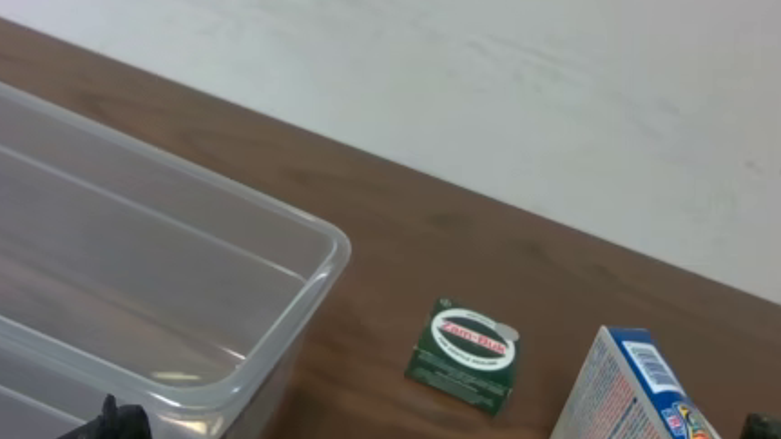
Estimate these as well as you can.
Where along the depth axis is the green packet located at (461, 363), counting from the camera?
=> About 34.9cm.
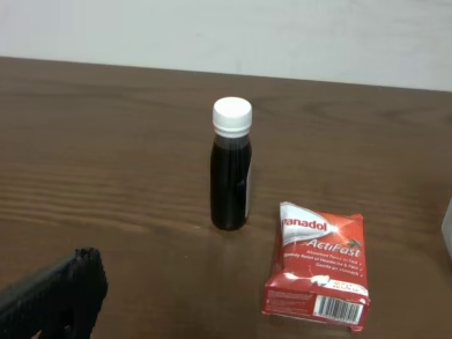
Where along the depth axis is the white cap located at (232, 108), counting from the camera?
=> About 28.1cm.
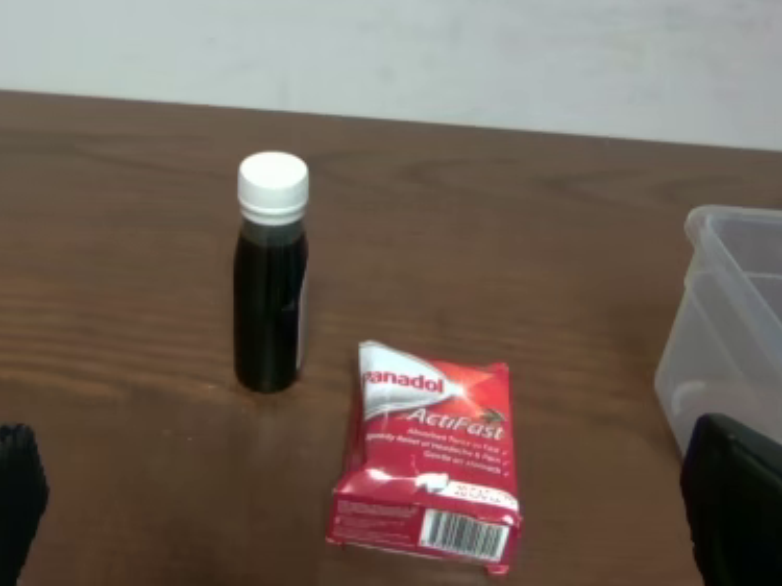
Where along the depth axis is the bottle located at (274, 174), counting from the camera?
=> About 28.0cm.
